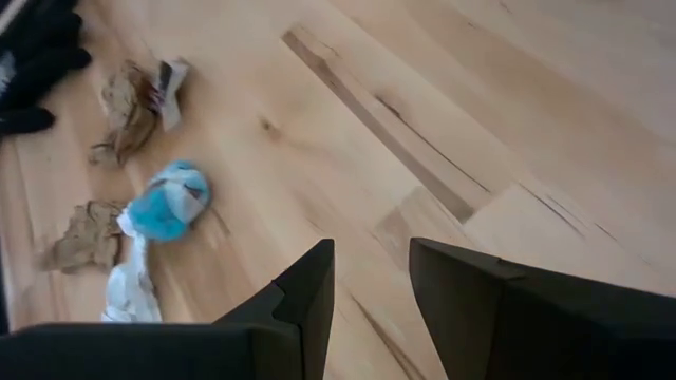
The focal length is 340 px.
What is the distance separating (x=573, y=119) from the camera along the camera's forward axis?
0.166m

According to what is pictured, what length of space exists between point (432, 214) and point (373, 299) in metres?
0.055

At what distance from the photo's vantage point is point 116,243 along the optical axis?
0.276 metres

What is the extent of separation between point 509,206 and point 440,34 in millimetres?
113

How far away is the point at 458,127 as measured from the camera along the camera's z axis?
0.188 metres

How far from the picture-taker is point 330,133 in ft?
0.731

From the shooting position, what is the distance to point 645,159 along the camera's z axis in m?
0.149

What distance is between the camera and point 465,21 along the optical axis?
203mm

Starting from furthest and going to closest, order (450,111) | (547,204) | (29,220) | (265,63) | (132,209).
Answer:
(29,220), (265,63), (132,209), (450,111), (547,204)

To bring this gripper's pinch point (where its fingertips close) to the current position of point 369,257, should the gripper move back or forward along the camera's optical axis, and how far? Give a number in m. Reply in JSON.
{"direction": "forward", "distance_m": 0.081}

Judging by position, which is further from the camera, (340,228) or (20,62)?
(20,62)

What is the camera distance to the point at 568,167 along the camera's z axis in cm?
16.1

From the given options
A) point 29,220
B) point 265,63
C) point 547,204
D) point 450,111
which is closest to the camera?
point 547,204

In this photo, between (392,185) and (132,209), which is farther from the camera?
(132,209)

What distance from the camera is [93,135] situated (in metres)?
0.342

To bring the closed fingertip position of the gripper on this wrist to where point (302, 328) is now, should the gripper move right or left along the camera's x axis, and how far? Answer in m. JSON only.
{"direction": "left", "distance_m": 0.017}

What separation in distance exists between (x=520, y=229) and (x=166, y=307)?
234 millimetres

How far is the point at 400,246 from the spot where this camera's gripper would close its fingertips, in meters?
0.079

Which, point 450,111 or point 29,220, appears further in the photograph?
point 29,220

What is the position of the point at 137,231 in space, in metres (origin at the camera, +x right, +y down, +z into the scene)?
(-0.136, 0.027, 0.229)

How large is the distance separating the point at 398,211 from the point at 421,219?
1.4cm

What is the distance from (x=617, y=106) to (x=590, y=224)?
0.059 m

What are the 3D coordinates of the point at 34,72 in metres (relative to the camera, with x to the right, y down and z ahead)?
(-0.340, -0.134, 0.377)

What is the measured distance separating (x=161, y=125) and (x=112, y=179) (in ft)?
0.229

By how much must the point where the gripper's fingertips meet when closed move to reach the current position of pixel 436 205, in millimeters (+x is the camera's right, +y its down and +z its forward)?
(42, -11, 73)

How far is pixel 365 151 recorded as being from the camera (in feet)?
0.683

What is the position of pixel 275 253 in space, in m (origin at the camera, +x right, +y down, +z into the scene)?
(-0.040, 0.039, 0.216)
